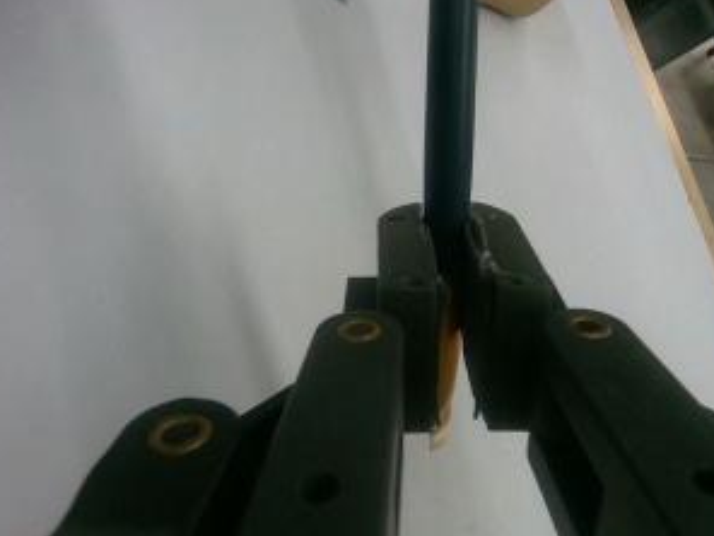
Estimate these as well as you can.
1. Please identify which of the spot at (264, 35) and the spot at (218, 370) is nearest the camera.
the spot at (218, 370)
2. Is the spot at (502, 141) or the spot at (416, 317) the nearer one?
the spot at (416, 317)
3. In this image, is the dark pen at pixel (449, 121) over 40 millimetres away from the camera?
yes
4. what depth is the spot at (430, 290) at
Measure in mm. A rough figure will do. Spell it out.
seventy-nine millimetres
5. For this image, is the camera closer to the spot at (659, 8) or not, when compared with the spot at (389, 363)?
no
